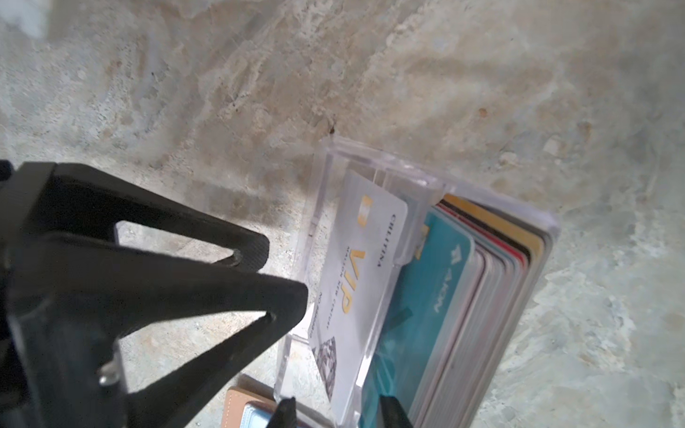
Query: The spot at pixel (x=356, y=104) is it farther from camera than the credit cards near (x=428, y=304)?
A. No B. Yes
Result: B
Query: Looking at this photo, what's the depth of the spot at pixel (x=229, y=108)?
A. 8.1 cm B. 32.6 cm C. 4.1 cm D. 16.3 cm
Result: D
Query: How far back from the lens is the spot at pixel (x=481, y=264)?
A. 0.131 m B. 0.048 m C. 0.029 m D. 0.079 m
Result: D
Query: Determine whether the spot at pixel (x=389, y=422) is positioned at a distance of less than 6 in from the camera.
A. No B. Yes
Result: B
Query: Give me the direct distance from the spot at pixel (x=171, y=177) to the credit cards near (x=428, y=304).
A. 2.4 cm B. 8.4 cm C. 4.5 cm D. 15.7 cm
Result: D
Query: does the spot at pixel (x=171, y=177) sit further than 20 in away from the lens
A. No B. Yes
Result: A
